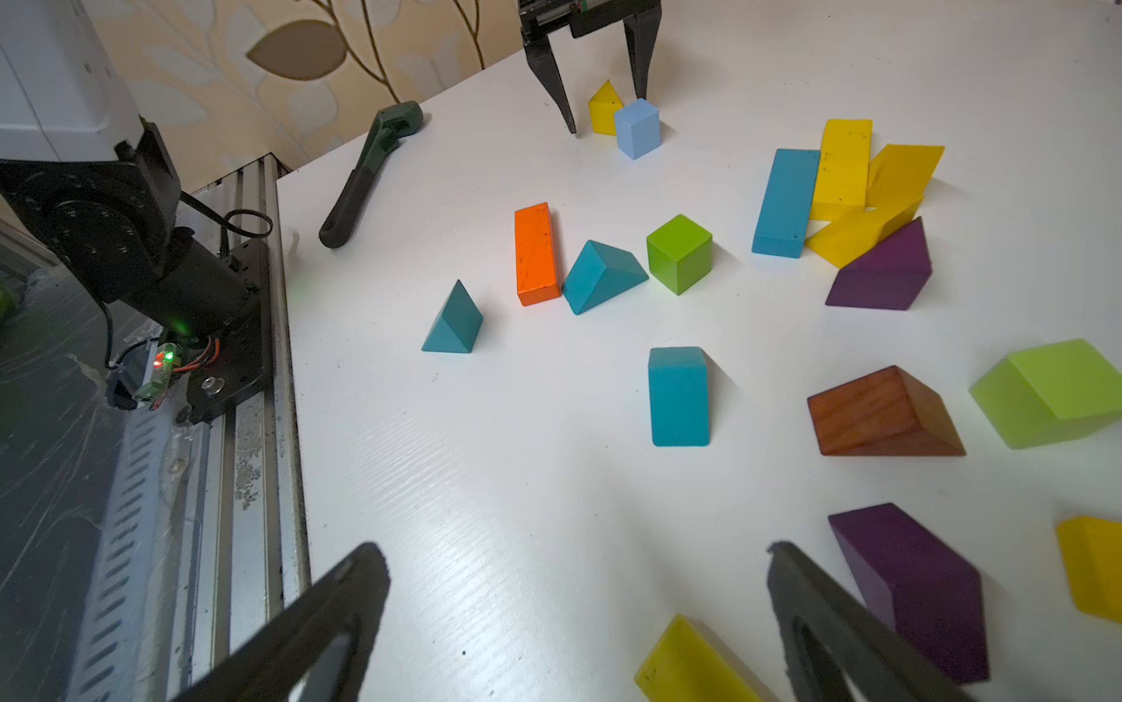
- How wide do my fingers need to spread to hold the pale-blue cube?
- 38 mm
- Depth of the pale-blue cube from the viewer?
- 338 mm
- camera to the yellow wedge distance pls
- 366 mm
